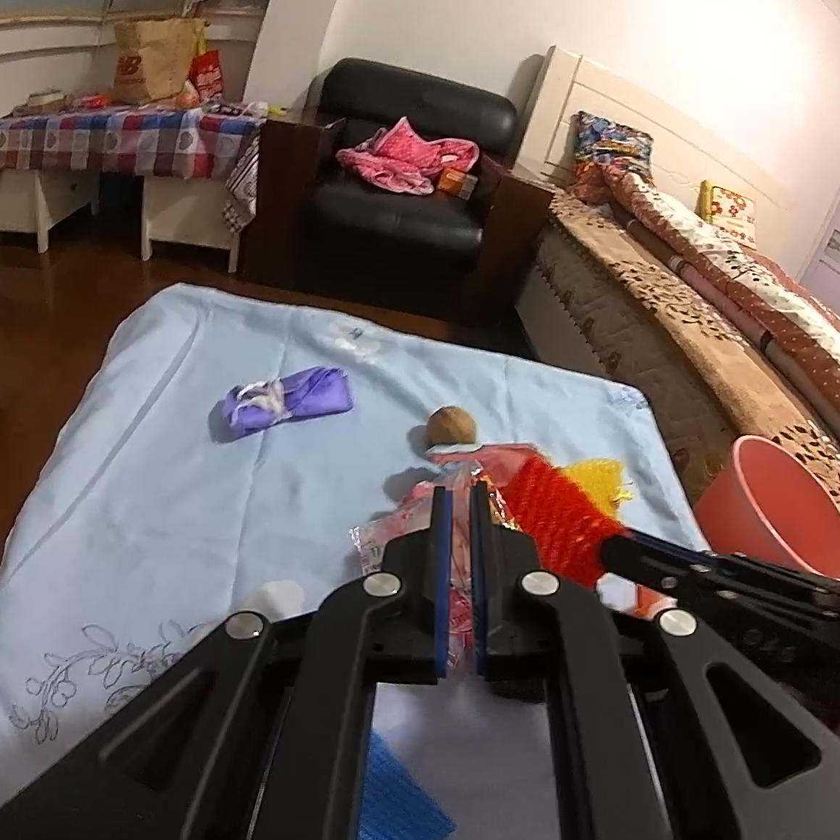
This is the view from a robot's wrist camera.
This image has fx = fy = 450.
Moving sideways at a steady speed, the purple wrapper would exit the picture quickest by heading which way, left or right?
Answer: Left.
Would cropping away the left half of this picture keep the purple wrapper in view?
Answer: No.
